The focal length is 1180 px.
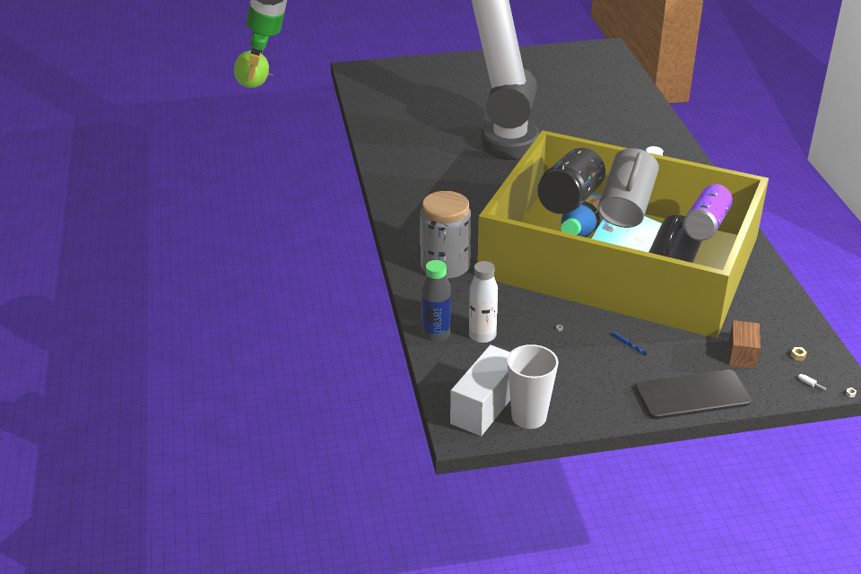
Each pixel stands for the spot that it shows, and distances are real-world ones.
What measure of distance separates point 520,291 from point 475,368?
0.29 m

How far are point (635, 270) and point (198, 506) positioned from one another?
3.706 feet

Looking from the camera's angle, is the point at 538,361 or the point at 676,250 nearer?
the point at 538,361

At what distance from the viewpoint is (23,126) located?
3.74 metres

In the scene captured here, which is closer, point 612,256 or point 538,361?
point 538,361

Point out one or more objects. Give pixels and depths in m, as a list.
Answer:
- jar (446, 231): 1.888 m
- cup (531, 384): 1.606 m

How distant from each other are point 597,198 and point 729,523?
0.81 metres

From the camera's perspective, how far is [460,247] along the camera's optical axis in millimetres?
1915

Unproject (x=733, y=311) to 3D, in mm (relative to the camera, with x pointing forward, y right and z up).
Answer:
(1880, 481, -39)

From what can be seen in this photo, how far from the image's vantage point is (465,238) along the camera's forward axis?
1912mm

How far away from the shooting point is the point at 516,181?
1991 mm

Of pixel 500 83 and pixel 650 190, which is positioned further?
pixel 500 83

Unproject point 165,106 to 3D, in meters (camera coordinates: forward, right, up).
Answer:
(3.841, -0.861, 0.587)

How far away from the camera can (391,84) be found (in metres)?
2.50

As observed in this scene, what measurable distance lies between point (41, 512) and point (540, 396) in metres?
1.30

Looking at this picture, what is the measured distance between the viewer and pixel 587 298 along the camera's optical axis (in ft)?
6.19

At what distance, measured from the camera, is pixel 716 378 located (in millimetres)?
1741

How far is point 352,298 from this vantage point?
118.98 inches
